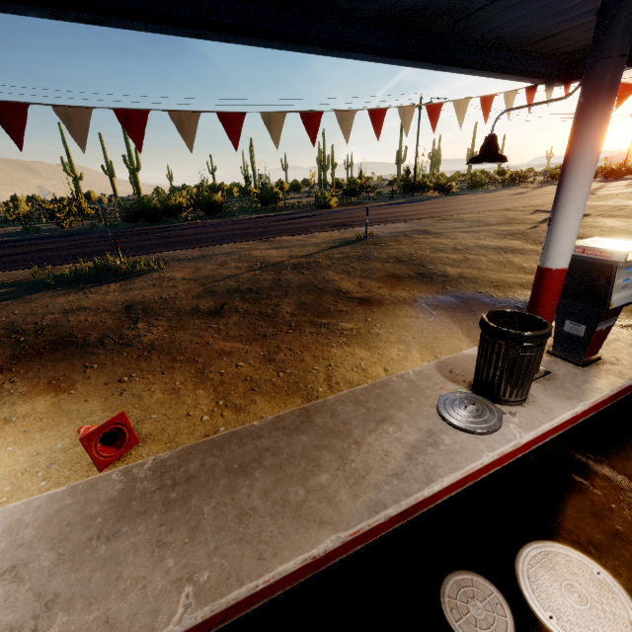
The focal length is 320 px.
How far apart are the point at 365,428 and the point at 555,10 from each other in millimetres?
5339

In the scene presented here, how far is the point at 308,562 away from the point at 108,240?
15.9 meters

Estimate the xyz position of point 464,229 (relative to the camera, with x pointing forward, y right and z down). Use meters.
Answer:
(13.21, 6.21, -3.61)

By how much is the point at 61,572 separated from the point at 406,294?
6.55 meters

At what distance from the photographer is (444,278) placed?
7.90 meters

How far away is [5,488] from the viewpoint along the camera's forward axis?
9.61ft

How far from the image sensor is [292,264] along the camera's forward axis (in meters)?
9.36

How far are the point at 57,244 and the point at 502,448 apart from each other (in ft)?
57.5

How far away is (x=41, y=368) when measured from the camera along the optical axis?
15.4ft

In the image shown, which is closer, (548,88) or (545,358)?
(545,358)

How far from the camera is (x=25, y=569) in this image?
2141 mm

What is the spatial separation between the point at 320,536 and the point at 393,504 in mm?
622

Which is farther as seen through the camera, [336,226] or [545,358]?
[336,226]

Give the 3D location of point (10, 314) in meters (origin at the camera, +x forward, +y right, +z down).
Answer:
(6.58, -6.37, -0.03)

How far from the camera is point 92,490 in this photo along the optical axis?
2.68 metres

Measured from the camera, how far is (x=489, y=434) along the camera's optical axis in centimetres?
310

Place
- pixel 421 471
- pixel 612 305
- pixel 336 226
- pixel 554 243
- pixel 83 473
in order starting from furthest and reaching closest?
pixel 336 226, pixel 612 305, pixel 554 243, pixel 83 473, pixel 421 471

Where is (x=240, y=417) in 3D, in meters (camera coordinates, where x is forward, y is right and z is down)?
(3.73, -0.89, 1.19)

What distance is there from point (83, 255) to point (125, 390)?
9654 millimetres

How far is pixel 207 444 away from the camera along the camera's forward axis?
3.11 meters

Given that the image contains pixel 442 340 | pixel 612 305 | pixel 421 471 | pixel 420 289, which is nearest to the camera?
pixel 421 471

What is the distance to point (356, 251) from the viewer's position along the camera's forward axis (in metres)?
10.5

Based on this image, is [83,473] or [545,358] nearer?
[83,473]
